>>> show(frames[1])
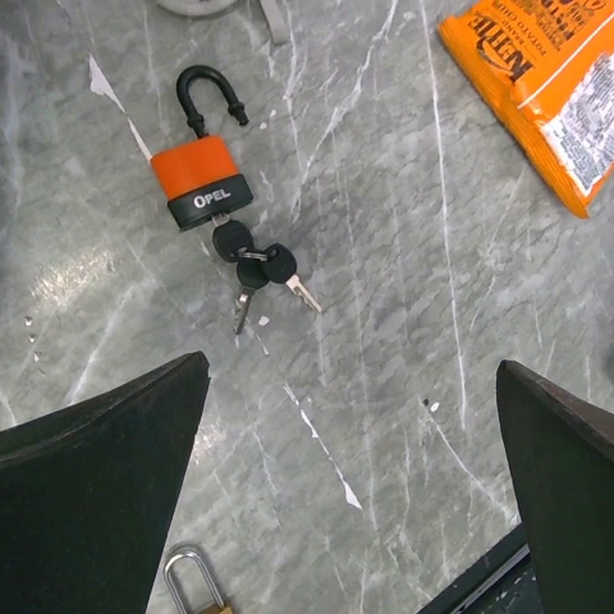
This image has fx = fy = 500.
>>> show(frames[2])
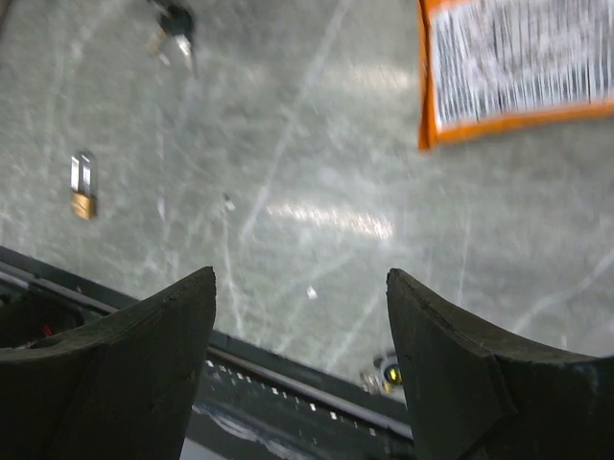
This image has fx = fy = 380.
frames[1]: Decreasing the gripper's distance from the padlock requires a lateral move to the left.
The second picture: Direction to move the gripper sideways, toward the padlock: left.
